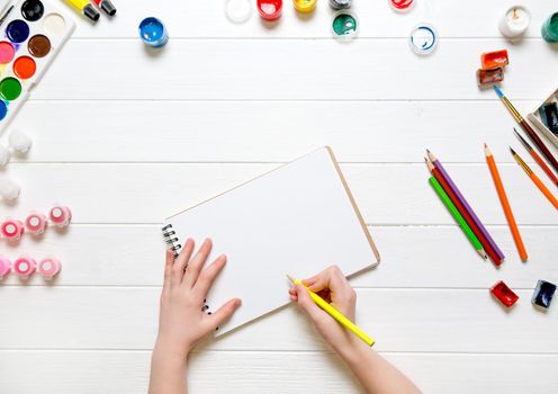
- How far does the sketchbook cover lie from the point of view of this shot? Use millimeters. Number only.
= 973
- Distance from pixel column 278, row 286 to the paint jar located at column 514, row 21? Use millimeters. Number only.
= 438
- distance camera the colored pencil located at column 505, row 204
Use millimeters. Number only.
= 972
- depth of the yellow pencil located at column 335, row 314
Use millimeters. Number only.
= 929
